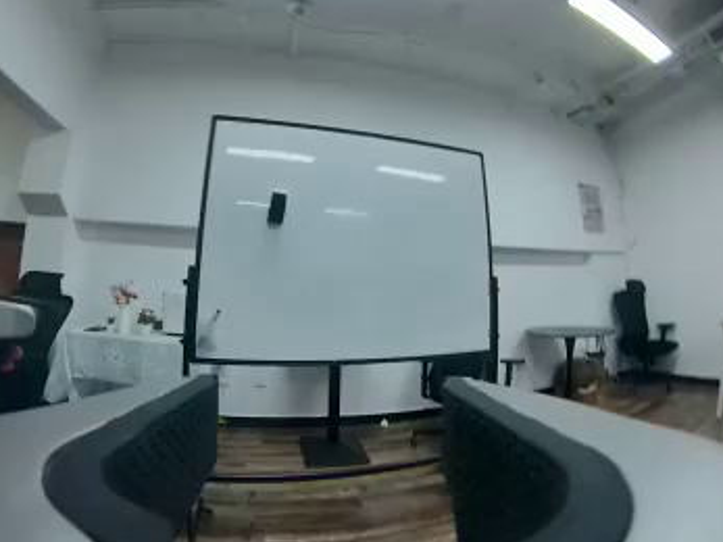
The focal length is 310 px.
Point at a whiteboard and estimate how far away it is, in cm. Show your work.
Pixel: (344, 244)
Edges: (341, 362), (348, 131)
Apparent size = √((348 - 341)² + (362 - 131)²) = 231 px
Real size ≈ 91.2 cm
Depth = focal length × real size / apparent size = 310 × 91.2 / 231 = 122.4 cm
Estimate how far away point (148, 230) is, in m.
2.302
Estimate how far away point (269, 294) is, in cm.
108.8
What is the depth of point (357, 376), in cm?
238.5
